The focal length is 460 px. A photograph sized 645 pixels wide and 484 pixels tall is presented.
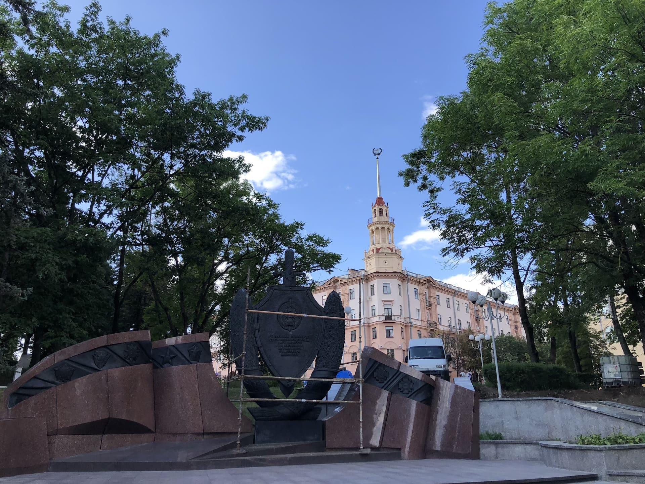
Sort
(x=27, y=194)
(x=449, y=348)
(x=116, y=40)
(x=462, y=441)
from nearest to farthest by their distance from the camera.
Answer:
(x=462, y=441) → (x=27, y=194) → (x=116, y=40) → (x=449, y=348)

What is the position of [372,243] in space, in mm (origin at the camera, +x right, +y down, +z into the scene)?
(6412, 150, 58500)

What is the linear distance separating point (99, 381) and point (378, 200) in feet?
175

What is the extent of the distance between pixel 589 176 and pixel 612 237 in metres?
2.70

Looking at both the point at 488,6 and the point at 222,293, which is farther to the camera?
the point at 222,293

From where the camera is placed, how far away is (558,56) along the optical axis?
1404 cm

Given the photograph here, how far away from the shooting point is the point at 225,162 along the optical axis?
1858 cm

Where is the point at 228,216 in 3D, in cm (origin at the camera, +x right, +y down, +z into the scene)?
(-409, -109, 1994)

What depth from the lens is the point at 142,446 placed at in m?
8.43

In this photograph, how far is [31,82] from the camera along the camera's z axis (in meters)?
14.2

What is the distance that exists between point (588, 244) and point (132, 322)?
23.9 metres

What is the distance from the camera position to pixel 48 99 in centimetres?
1541

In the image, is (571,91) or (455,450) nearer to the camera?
(455,450)

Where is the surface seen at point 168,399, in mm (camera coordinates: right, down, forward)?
(-3047, 3113, 9062)

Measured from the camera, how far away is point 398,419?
944cm

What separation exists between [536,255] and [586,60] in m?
5.92

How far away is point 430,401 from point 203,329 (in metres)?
16.2

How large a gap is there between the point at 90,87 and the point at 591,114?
16064 millimetres

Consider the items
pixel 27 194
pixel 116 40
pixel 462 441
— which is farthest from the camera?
pixel 116 40

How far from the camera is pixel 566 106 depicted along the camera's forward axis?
42.2 ft

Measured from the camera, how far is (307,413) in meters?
9.34

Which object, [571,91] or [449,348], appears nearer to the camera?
[571,91]

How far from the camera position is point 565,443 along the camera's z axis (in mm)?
8461
